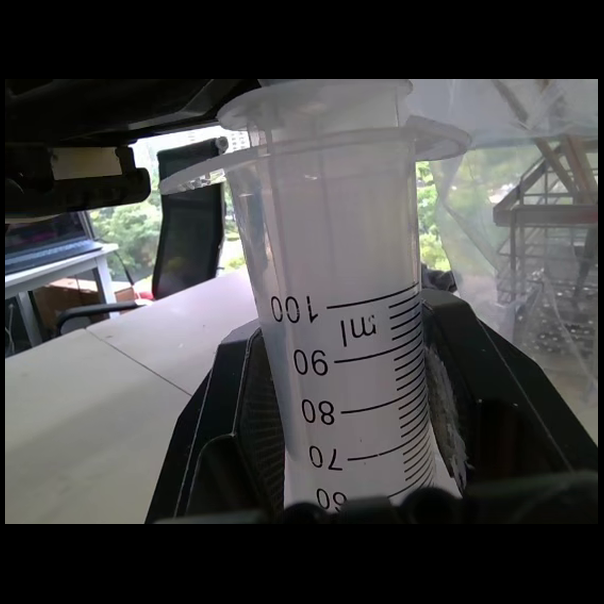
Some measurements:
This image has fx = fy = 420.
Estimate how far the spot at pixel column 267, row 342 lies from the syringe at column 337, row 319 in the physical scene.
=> 17 millimeters.
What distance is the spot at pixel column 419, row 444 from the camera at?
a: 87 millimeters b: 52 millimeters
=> a
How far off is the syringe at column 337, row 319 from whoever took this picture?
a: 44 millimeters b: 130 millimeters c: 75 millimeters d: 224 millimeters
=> c
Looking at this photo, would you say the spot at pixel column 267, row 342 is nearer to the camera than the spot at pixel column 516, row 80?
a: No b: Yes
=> b
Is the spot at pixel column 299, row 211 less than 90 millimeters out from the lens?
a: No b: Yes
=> b
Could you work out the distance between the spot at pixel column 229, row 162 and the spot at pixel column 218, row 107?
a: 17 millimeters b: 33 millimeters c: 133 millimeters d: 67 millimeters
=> a
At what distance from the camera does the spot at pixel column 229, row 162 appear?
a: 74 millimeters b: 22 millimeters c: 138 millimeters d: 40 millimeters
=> a
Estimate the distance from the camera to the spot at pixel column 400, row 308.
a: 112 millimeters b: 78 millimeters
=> b
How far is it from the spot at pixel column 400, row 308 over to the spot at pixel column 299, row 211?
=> 26 millimeters.
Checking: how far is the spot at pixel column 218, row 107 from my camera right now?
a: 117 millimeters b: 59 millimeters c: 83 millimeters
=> c
